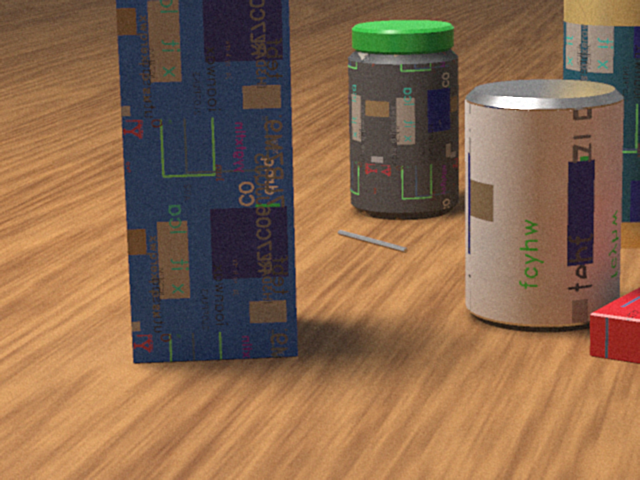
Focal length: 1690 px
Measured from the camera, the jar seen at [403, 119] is 101.4 centimeters away.
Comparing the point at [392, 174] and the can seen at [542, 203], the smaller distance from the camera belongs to the can seen at [542, 203].
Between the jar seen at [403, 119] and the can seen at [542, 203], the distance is 25.6 centimeters.
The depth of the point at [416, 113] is 101.4 centimeters.
